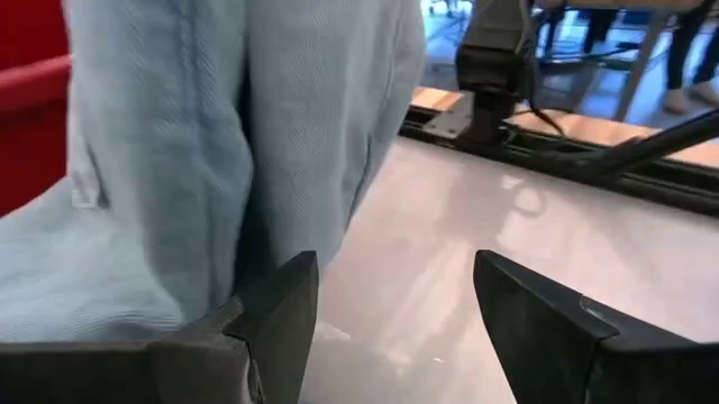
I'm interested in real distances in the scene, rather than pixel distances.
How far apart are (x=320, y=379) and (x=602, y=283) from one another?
0.264 meters

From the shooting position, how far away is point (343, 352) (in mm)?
297

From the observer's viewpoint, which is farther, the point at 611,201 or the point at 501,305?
the point at 611,201

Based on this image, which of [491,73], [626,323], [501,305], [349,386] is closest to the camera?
[626,323]

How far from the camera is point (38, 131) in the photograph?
22.7 cm

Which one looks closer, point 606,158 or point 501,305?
point 501,305

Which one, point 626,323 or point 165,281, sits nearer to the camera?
point 626,323

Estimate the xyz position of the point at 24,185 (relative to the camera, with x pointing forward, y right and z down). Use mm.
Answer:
(235, -221, -13)

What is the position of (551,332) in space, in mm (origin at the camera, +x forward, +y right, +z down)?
(69, 36, 24)

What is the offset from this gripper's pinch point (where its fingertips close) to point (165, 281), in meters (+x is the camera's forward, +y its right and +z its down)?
(0.004, -0.072, 0.005)

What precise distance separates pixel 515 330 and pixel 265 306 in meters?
0.055

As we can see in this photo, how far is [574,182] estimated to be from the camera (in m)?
0.456

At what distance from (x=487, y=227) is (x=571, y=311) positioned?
35.0 cm

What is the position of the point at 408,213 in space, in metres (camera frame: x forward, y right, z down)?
(0.431, 0.053, 0.010)

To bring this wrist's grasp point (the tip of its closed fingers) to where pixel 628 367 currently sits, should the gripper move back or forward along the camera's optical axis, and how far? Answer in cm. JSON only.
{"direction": "back", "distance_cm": 5.8}

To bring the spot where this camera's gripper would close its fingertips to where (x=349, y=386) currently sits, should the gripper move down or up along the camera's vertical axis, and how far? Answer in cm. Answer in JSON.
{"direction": "down", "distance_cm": 11.8}

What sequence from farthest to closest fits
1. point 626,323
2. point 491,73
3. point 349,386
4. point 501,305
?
point 491,73, point 349,386, point 501,305, point 626,323

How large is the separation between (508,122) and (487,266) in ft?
1.429

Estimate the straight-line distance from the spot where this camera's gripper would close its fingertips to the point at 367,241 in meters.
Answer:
0.291

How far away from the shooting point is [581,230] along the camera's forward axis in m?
0.386

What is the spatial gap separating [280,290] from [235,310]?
1.1cm

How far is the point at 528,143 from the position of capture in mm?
495

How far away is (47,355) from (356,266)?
342 mm

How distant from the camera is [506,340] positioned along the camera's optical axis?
0.087 m

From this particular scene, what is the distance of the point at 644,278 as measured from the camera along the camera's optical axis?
32.9cm

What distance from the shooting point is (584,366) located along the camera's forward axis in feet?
0.199

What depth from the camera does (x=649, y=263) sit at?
34.4 cm
